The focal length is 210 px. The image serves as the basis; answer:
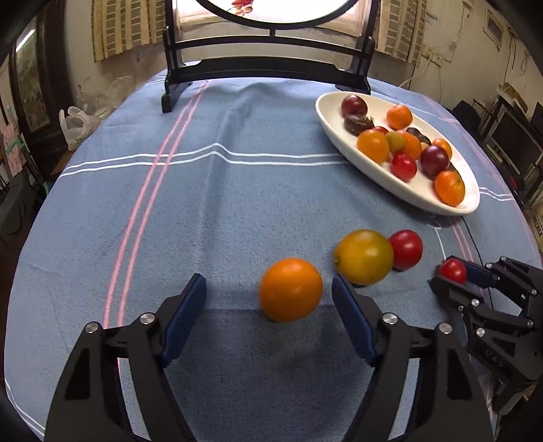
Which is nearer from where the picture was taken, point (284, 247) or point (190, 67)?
point (284, 247)

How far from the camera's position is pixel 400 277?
0.451 ft

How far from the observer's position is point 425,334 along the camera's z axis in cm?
6.1

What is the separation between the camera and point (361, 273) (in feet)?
0.381

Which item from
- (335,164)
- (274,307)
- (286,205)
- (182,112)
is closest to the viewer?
(274,307)

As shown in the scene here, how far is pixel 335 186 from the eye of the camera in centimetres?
18.5

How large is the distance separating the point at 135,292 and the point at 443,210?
258 mm

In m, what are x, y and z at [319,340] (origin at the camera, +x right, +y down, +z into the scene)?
(0.031, 0.072, 0.112)

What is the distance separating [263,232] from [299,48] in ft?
3.461

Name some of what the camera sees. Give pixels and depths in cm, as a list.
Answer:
- yellow-green fruit [363,256]: 11.6 cm
- orange fruit [290,289]: 10.2 cm
- blue striped tablecloth [204,190]: 16.8 cm
- dark wooden stand [268,68]: 29.4 cm

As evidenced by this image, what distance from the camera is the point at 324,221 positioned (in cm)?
16.2

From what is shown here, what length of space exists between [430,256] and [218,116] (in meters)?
0.291

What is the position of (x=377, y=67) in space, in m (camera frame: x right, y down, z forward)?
(0.584, -0.833, 0.769)

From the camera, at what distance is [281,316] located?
10.2 cm

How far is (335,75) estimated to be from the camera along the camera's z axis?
0.999ft

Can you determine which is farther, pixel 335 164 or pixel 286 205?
pixel 335 164

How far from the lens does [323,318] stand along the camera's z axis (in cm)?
12.0

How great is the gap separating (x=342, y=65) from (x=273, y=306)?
117.6 cm
